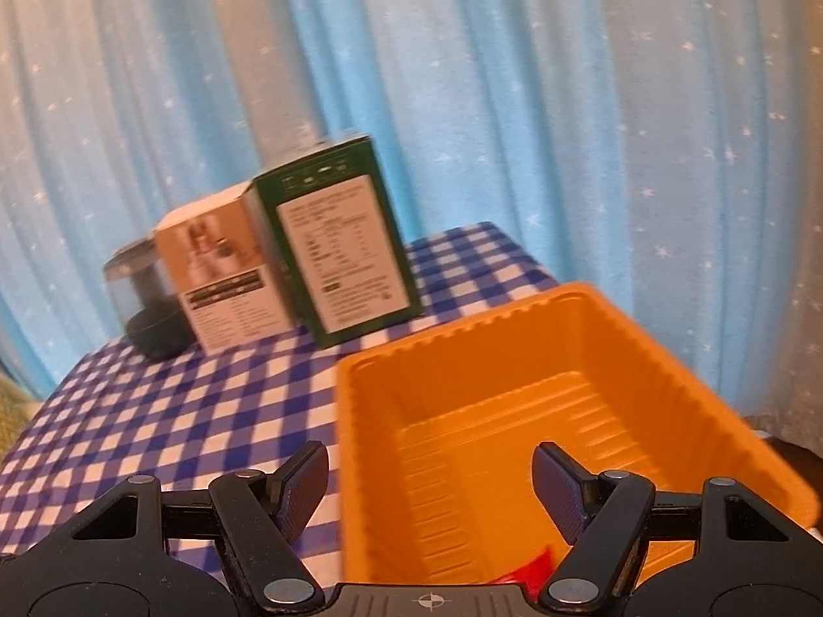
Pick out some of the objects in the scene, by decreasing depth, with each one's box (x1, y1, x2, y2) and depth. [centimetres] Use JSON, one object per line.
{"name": "orange product box", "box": [153, 181, 297, 355], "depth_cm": 54.4}
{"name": "green box", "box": [254, 136, 421, 347], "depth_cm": 47.4}
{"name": "orange plastic bin", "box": [338, 284, 818, 584], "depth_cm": 37.8}
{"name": "red object", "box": [492, 548, 555, 599], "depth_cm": 23.9}

